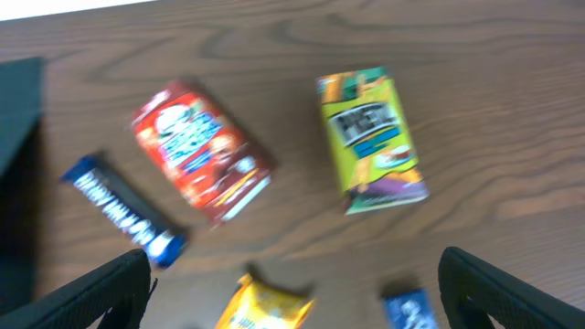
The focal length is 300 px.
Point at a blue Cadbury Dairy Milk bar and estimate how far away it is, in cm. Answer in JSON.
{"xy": [134, 217], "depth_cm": 27.7}
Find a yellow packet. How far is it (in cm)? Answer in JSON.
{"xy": [262, 307], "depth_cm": 25.4}
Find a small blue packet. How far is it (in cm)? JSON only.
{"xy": [407, 306], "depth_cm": 25.8}
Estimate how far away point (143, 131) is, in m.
0.291
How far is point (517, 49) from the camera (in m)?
0.364
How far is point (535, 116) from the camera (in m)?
0.337
